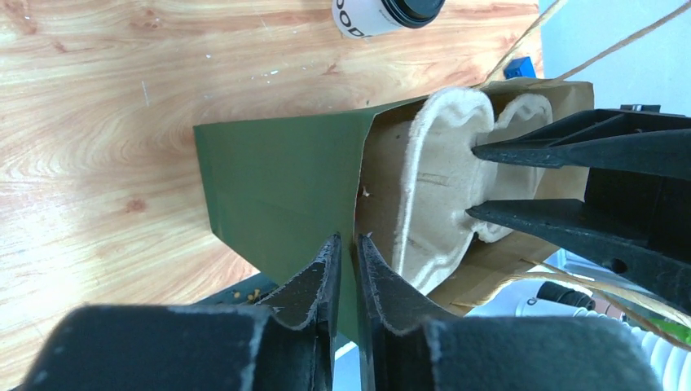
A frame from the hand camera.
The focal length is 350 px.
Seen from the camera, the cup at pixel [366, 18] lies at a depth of 38 centimetres.
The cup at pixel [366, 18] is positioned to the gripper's right.
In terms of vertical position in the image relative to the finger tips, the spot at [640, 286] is further down.
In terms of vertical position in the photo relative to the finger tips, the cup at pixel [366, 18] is further up.
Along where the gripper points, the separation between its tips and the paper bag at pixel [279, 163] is 6 centimetres.
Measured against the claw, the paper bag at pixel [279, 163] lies left.
